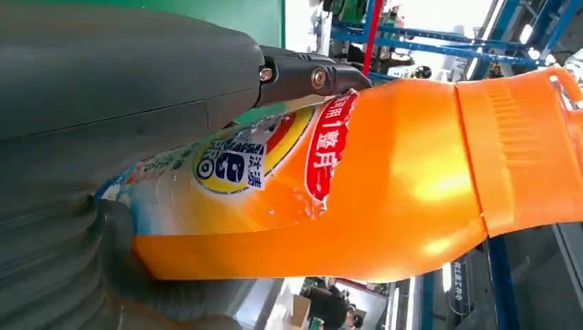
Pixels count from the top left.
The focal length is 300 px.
From the camera, how far is the point at column 282, row 29?
[A] 0.768 m
[B] 0.387 m
[C] 1.526 m
Answer: A
